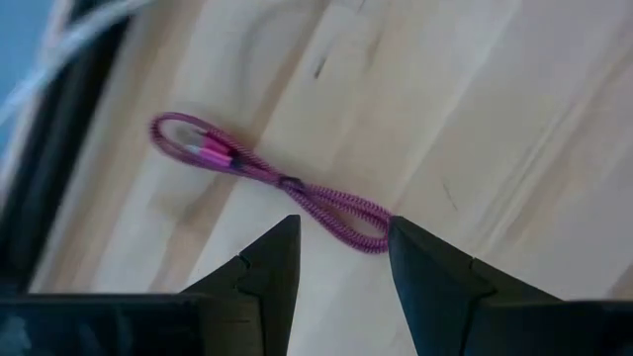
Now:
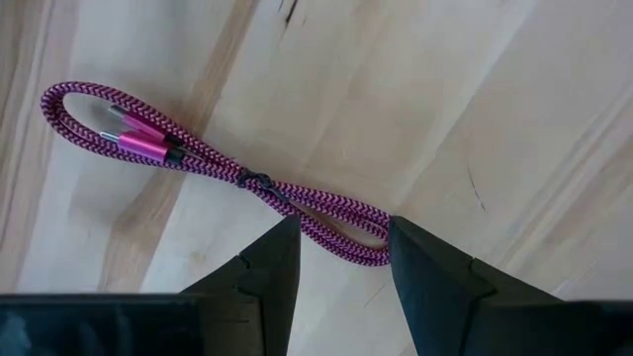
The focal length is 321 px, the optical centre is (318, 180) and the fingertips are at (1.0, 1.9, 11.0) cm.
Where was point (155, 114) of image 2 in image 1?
[224, 134]
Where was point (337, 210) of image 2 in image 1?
[348, 206]
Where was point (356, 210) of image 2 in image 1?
[363, 206]
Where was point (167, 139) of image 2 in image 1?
[230, 152]
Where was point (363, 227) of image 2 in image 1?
[368, 221]
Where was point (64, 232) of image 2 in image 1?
[141, 225]
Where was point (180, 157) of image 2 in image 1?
[237, 165]
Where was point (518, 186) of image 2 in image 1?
[481, 191]
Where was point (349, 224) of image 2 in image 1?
[356, 218]
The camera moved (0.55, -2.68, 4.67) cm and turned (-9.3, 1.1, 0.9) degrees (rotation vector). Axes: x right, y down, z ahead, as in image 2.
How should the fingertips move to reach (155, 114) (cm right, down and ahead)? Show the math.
Match in image 1: (224, 134)
Lens distortion: small
Without the rotation = (224, 134) rotated by (9.3, -1.1, -0.9) degrees = (212, 80)
Shift in x = 212 − 155 = 57 px
Pixels from centre = 212 − 318 = -106 px
Depth = (focal length × move right − pixels from centre × move ahead) ÷ shift = (321 × 0.55 − (-106) × 4.67) ÷ 57 = (176.55 − (-495.02)) ÷ 57 = 671.57 ÷ 57 = 11.8 cm
Right of the camera = (x − centre x) × depth ÷ focal length = (155 − 318) × 11.8 ÷ 321 = -6.0 cm
Down from the camera = (y − centre y) × depth ÷ focal length = (114 − 180) × 11.8 ÷ 321 = -2.4 cm
From the fingertips = (right, down, depth) − fingertips = (-6.0, -2.4, 11.8) − (1.0, 1.9, 11.0) = (-7.0, -4.3, 0.8) cm
Would the fingertips close on that exact spot? no
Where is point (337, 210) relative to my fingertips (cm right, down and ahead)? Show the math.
Match in image 1: (348, 206)
Lens distortion: small
Without the rotation = (348, 206) rotated by (9.3, -1.1, -0.9) degrees = (342, 153)
Shift in y = 153 − 210 = -57 px
Pixels from centre = 153 − 180 = -27 px
Depth = (focal length × move down − pixels from centre × move ahead) ÷ shift = (321 × (-2.68) − (-27) × 4.67) ÷ (-57) = (-860.28 − (-126.09)) ÷ (-57) = -734.19 ÷ (-57) = 12.9 cm
Right of the camera = (x − centre x) × depth ÷ focal length = (337 − 318) × 12.9 ÷ 321 = 0.8 cm
Down from the camera = (y − centre y) × depth ÷ focal length = (210 − 180) × 12.9 ÷ 321 = 1.2 cm
From the fingertips = (right, down, depth) − fingertips = (0.8, 1.2, 12.9) − (1.0, 1.9, 11.0) = (-0.2, -0.7, 1.9) cm
Would the fingertips close on that exact spot? no
